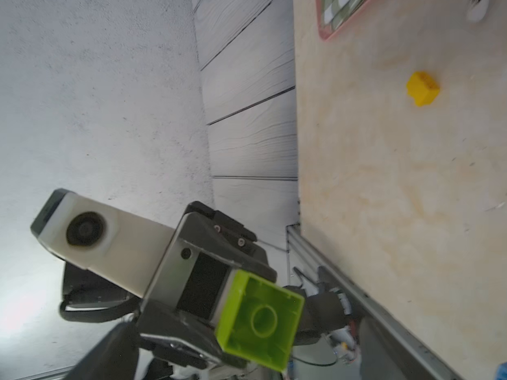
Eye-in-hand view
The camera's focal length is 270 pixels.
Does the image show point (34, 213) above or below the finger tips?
Point (34, 213) appears above the finger tips in the image.
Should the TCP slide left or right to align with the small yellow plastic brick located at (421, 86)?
Pretty sure it's right.
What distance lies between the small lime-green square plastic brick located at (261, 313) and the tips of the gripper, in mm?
The gap is 26 mm.
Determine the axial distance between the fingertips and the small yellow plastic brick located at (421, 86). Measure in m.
Approx. 0.244 m.
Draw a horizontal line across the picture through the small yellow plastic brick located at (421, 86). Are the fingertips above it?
No.
